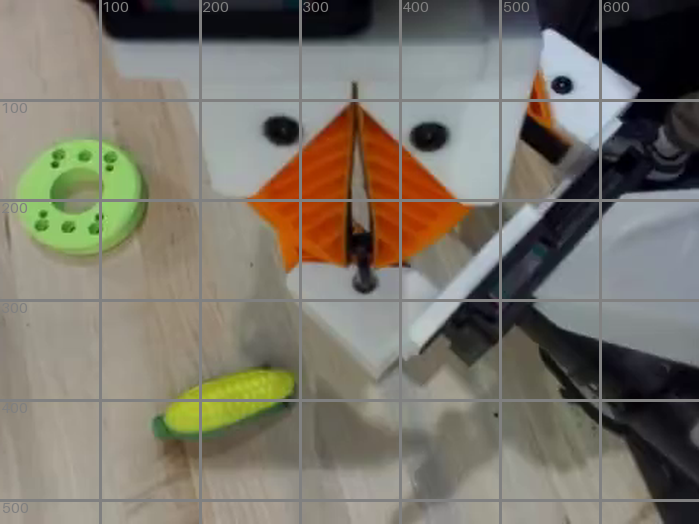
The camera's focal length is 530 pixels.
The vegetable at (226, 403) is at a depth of 342mm.
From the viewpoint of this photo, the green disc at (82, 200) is 417mm away.
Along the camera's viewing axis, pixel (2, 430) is 368mm out.
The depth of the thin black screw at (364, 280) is 205mm.
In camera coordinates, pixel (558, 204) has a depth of 215mm.
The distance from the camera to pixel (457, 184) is 151mm.
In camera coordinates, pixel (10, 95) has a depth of 447mm.
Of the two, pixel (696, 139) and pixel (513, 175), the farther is pixel (696, 139).
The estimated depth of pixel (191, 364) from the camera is 380mm.
